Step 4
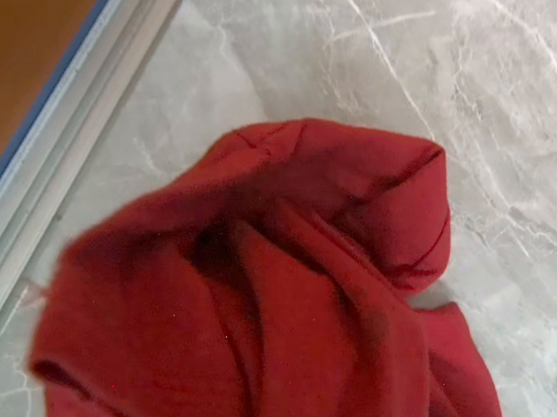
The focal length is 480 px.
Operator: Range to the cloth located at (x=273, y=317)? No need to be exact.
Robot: ~152 mm
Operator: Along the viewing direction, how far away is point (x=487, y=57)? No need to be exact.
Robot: ~266 mm
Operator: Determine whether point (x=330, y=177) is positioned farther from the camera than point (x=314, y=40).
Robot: No
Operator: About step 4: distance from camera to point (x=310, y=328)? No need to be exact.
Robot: ~153 mm
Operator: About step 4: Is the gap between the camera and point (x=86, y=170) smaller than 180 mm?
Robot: No
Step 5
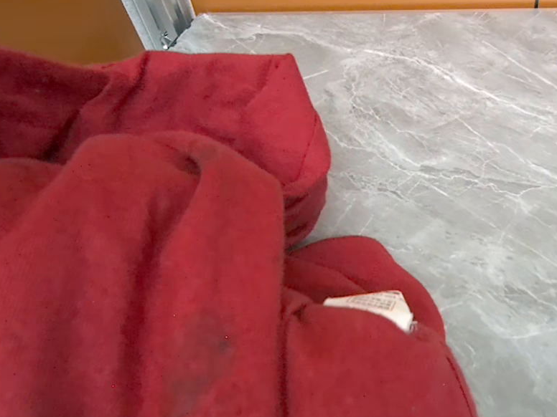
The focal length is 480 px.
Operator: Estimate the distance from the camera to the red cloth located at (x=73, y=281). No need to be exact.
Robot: ~123 mm
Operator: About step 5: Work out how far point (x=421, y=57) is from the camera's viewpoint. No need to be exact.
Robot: ~334 mm
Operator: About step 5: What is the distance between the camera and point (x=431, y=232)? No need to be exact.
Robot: ~226 mm
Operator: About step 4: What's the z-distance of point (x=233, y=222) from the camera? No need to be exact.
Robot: ~180 mm
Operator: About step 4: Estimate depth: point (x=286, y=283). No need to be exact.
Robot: ~163 mm
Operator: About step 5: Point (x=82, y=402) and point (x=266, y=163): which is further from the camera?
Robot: Point (x=266, y=163)
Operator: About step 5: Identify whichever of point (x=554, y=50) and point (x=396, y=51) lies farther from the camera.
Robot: Point (x=396, y=51)
